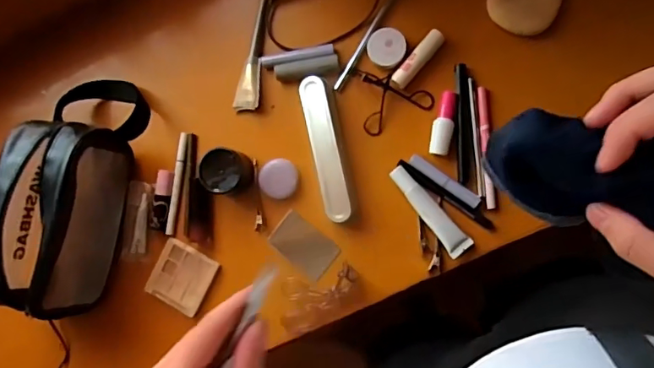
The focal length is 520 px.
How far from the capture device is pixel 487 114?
576mm

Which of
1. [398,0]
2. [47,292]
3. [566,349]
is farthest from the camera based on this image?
[398,0]

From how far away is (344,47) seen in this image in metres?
0.607

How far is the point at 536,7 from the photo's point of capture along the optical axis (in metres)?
0.554

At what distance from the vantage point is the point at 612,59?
1.847ft

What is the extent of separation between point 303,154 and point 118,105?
0.275 m

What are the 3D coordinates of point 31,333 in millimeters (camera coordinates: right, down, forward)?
(-383, 195, 678)

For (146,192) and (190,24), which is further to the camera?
(190,24)

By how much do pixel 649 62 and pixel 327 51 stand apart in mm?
345

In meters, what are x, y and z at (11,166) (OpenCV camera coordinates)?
(-0.331, -0.018, 0.547)

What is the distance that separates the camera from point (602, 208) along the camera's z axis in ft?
0.837

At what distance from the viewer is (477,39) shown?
579 millimetres

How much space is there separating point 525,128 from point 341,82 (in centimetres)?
36.0

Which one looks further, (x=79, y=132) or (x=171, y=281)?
(x=171, y=281)

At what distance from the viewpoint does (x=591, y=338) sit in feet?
1.185

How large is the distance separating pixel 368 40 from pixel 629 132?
15.34 inches

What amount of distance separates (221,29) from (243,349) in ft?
2.066

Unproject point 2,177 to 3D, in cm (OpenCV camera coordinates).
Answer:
(-33.8, -0.7, 54.5)

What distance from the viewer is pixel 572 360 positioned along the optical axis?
0.350 meters

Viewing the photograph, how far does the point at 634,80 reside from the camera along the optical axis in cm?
24.8

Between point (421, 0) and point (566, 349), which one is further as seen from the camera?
point (421, 0)

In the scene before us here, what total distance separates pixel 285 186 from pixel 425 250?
17.5 centimetres

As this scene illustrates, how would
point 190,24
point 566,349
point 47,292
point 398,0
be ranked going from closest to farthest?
1. point 566,349
2. point 47,292
3. point 398,0
4. point 190,24
